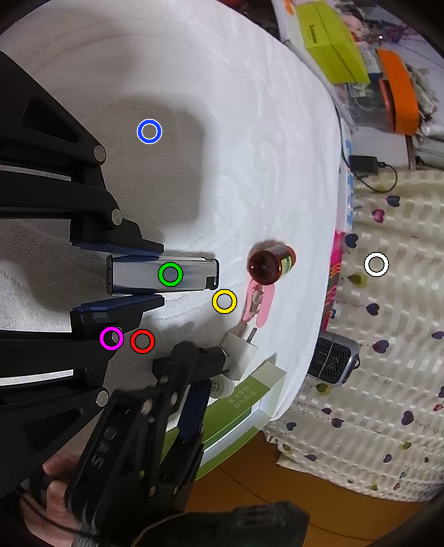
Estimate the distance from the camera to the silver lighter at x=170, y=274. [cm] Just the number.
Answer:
12.2
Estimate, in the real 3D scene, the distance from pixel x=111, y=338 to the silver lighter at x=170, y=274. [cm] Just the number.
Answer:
5.7
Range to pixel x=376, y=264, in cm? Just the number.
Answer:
49.9
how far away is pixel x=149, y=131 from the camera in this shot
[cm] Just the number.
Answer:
10.3
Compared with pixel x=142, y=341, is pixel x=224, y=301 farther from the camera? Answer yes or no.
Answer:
Yes.
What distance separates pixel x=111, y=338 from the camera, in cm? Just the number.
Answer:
7.2
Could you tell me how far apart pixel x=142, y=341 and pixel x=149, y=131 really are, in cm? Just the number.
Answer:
14.2
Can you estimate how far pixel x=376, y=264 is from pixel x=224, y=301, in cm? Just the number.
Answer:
58.6
